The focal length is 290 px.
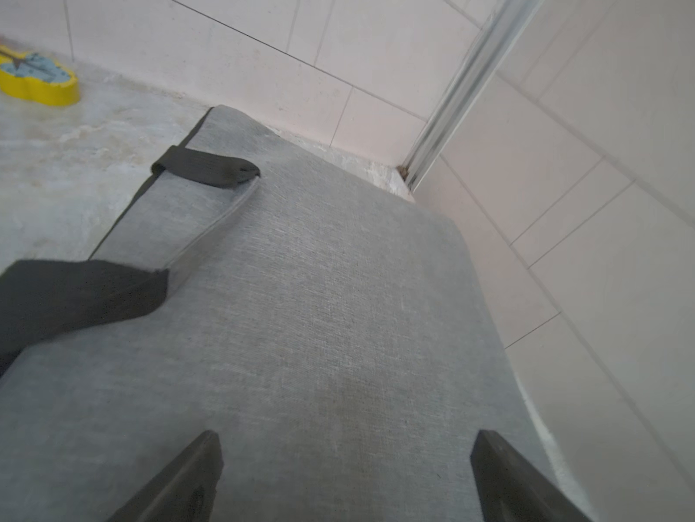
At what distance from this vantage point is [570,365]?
0.30 m

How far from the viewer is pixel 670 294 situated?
0.805ft

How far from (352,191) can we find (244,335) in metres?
0.19

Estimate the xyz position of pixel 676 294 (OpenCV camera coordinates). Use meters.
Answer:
(0.277, 0.027, 0.242)

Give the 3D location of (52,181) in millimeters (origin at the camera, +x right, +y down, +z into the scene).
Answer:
(-206, -52, 207)

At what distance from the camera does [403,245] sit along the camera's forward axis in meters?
0.28

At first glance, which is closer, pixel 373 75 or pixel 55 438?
pixel 55 438

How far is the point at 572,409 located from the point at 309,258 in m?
0.31

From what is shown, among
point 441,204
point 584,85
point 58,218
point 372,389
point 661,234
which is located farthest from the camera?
point 441,204

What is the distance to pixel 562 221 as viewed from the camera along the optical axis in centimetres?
32.2

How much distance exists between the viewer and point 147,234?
0.507 ft

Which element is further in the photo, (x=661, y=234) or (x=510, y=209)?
(x=510, y=209)

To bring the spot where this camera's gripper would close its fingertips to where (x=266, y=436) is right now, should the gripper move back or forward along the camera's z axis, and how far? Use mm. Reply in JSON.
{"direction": "forward", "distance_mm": 34}

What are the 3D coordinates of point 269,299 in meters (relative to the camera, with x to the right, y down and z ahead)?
(-0.045, 0.021, 0.169)

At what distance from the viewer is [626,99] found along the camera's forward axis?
11.17 inches

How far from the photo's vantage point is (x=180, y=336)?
136 millimetres

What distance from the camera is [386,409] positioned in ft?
0.55

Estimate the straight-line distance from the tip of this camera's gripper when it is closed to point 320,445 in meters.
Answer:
0.05

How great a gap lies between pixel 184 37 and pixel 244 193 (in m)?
0.26

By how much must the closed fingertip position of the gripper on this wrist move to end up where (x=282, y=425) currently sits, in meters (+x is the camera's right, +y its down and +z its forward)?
(-0.032, 0.018, 0.040)

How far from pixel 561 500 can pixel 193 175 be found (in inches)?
8.76

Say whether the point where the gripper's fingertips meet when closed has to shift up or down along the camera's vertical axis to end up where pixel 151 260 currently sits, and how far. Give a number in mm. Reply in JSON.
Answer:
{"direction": "up", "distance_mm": 53}

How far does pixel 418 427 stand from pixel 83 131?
1.116 ft

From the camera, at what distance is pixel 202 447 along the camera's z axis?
81 mm

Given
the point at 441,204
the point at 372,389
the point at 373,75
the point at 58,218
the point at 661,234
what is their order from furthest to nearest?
the point at 441,204, the point at 373,75, the point at 661,234, the point at 58,218, the point at 372,389

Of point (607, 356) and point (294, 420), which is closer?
point (294, 420)

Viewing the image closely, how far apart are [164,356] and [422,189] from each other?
1.593 ft
